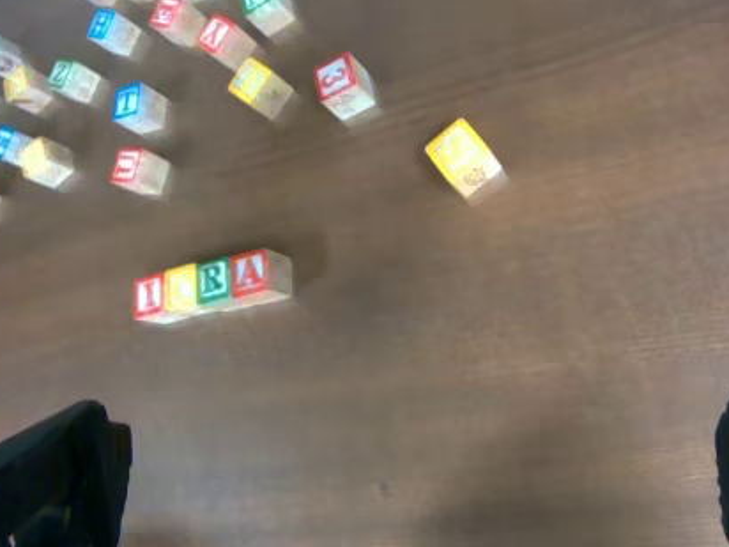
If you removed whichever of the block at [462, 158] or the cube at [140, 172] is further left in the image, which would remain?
the block
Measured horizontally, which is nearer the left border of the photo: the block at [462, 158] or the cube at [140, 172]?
the cube
